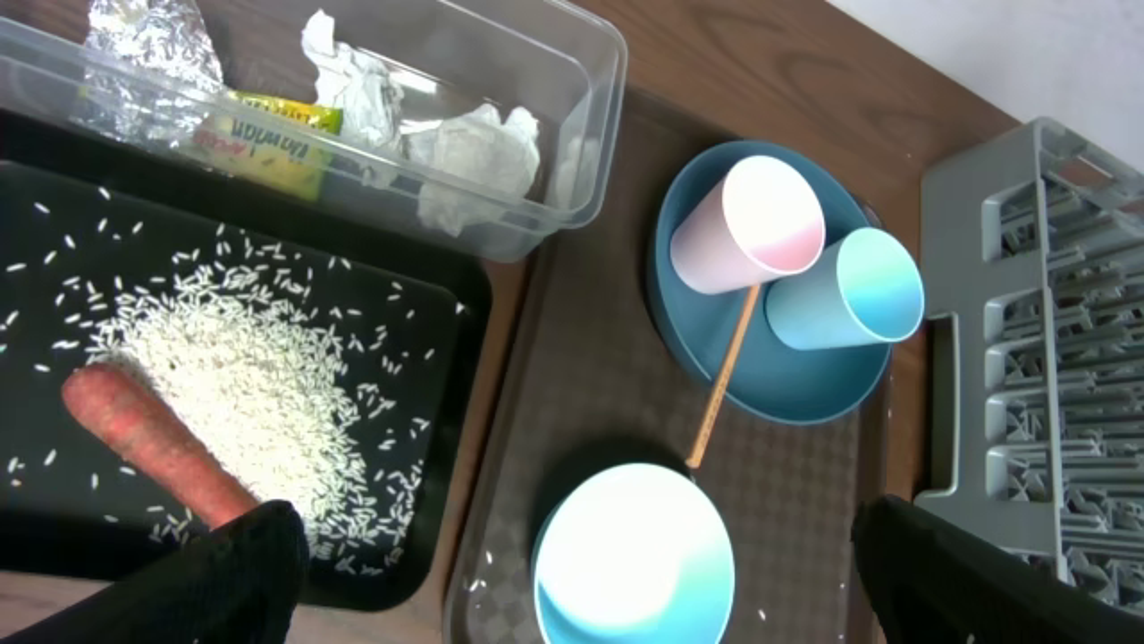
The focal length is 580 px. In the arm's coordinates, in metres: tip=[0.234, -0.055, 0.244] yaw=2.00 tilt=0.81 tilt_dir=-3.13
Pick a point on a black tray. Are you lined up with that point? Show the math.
Black tray: at (58, 161)
Going straight down, the gripper lands at: (394, 492)
Error right in the picture ≈ -0.181 m
Error up in the picture ≈ 0.161 m
Picture right, in the arm's axes = (cos(yaw), sin(yaw)) = (cos(2.00), sin(2.00)) = (-0.416, 0.909)
Picture up, in the arm's axes = (-sin(yaw), cos(yaw)) = (-0.909, -0.416)
Move = error right * picture right + error up * picture up = -0.181 * (-0.416, 0.909) + 0.161 * (-0.909, -0.416) = (-0.071, -0.232) m
Goal = tip + move = (0.234, -0.055) + (-0.071, -0.232) = (0.163, -0.287) m
Distance to move = sqrt((-0.071)^2 + (-0.232)^2) = 0.243 m
Lined up (within 0.02 m)? 0.243 >= 0.02, so no
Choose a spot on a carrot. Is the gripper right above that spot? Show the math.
Carrot: at (117, 410)
Going straight down, the gripper lands at: (394, 492)
Error right in the picture ≈ -0.128 m
Error up in the picture ≈ 0.035 m
Picture right, in the arm's axes = (cos(yaw), sin(yaw)) = (cos(2.00), sin(2.00)) = (-0.416, 0.909)
Picture up, in the arm's axes = (-sin(yaw), cos(yaw)) = (-0.909, -0.416)
Move = error right * picture right + error up * picture up = -0.128 * (-0.416, 0.909) + 0.035 * (-0.909, -0.416) = (0.021, -0.131) m
Goal = tip + move = (0.234, -0.055) + (0.021, -0.131) = (0.255, -0.186) m
Distance to move = sqrt(0.021^2 + (-0.131)^2) = 0.133 m
Lined up (within 0.02 m)? 0.133 >= 0.02, so no
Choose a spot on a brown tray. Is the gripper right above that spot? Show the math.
Brown tray: at (601, 401)
Going straight down, the gripper lands at: (394, 492)
Error right in the picture ≈ 0.124 m
Error up in the picture ≈ 0.058 m
Picture right, in the arm's axes = (cos(yaw), sin(yaw)) = (cos(2.00), sin(2.00)) = (-0.416, 0.909)
Picture up, in the arm's axes = (-sin(yaw), cos(yaw)) = (-0.909, -0.416)
Move = error right * picture right + error up * picture up = 0.124 * (-0.416, 0.909) + 0.058 * (-0.909, -0.416) = (-0.104, 0.089) m
Goal = tip + move = (0.234, -0.055) + (-0.104, 0.089) = (0.130, 0.034) m
Distance to move = sqrt((-0.104)^2 + 0.089^2) = 0.137 m
Lined up (within 0.02 m)? 0.137 >= 0.02, so no
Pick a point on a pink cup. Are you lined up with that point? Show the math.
Pink cup: at (748, 238)
Going straight down, the gripper lands at: (394, 492)
Error right in the picture ≈ 0.186 m
Error up in the picture ≈ 0.151 m
Picture right, in the arm's axes = (cos(yaw), sin(yaw)) = (cos(2.00), sin(2.00)) = (-0.416, 0.909)
Picture up, in the arm's axes = (-sin(yaw), cos(yaw)) = (-0.909, -0.416)
Move = error right * picture right + error up * picture up = 0.186 * (-0.416, 0.909) + 0.151 * (-0.909, -0.416) = (-0.215, 0.106) m
Goal = tip + move = (0.234, -0.055) + (-0.215, 0.106) = (0.019, 0.051) m
Distance to move = sqrt((-0.215)^2 + 0.106^2) = 0.240 m
Lined up (within 0.02 m)? 0.240 >= 0.02, so no
